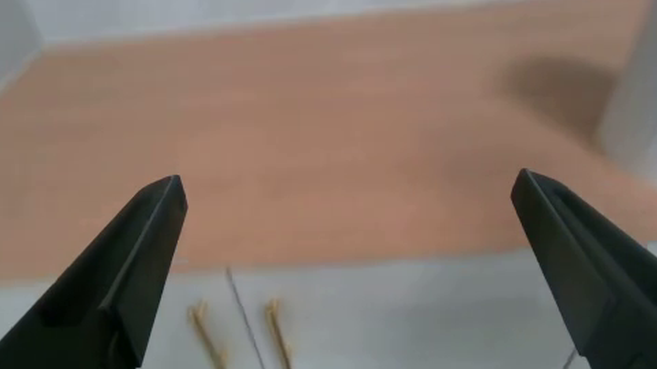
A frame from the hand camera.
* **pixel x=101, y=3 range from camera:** 83.5 centimetres
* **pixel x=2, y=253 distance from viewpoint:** 42.8 centimetres
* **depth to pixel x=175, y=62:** 76.0 centimetres
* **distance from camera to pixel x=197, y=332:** 46.5 centimetres
